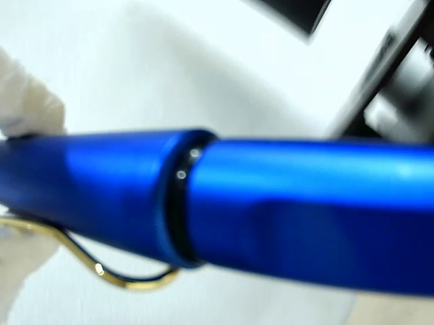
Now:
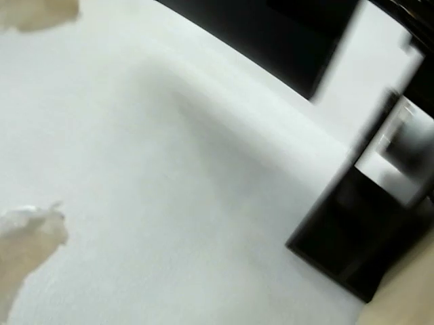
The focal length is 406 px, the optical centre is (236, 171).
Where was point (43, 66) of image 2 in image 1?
[35, 24]
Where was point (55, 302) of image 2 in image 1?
[66, 271]
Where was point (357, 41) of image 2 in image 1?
out of view
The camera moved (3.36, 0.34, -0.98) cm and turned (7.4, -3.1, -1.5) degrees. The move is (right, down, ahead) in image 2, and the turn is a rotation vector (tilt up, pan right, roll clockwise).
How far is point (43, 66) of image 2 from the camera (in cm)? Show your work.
Same point in image 1: (35, 24)
Lens distortion: too large to triangulate
Depth ≈ 56.6 cm
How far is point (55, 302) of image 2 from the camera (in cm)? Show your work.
Same point in image 1: (66, 271)
Lens distortion: too large to triangulate
Depth ≈ 33.7 cm
